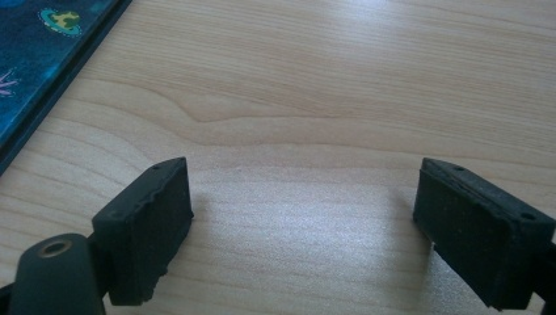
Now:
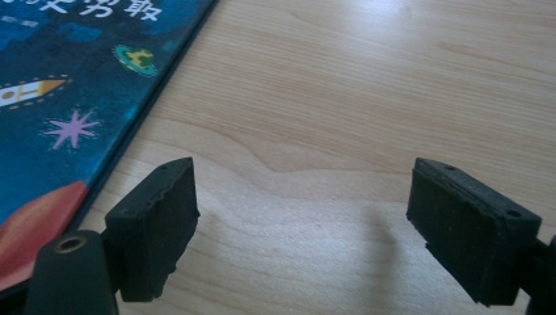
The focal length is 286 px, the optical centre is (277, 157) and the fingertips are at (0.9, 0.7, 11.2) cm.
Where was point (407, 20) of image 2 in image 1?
out of view
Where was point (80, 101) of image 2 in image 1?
[1, 63]
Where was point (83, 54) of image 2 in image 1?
[6, 18]
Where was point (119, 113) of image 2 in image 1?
[39, 72]
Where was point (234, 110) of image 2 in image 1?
[164, 68]
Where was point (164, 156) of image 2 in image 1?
[90, 114]
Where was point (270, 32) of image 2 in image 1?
out of view
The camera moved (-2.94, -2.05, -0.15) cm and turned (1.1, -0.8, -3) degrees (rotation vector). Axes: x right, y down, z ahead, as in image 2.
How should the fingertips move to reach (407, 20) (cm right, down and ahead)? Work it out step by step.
Match in image 1: out of view, so can't triangulate
Depth ≈ 17.8 cm
Right of the camera = (x - centre x) * depth / focal length = (407 - 277) * 17.8 / 286 = 8.1 cm
Down from the camera = (y - centre y) * depth / focal length = (20 - 157) * 17.8 / 286 = -8.5 cm
From the fingertips = (right, down, depth) - fingertips = (8.1, -8.5, 17.8) - (0.9, 0.7, 11.2) = (7.2, -9.2, 6.6) cm
Between the fingers? no
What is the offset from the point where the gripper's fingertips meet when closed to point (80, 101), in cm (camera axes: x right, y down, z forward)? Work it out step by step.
Match in image 1: (1, 63)
Lens distortion: small
With the camera's turn undone = (1, 63) rotated by (-1.1, 0.8, 3) degrees = (15, 56)
Shift in x = 15 - 80 = -65 px
Pixels from centre = 15 - 277 = -262 px
Depth = (focal length * move right - pixels from centre * move ahead) / shift = (286 * (-2.94) - (-262) * (-0.15)) / (-65) = (-840.84 - 39.3) / (-65) = -880.14 / (-65) = 13.5 cm
Right of the camera = (x - centre x) * depth / focal length = (80 - 277) * 13.5 / 286 = -9.3 cm
Down from the camera = (y - centre y) * depth / focal length = (101 - 157) * 13.5 / 286 = -2.6 cm
From the fingertips = (right, down, depth) - fingertips = (-9.3, -2.6, 13.5) - (0.9, 0.7, 11.2) = (-10.2, -3.3, 2.3) cm
Between the fingers? no
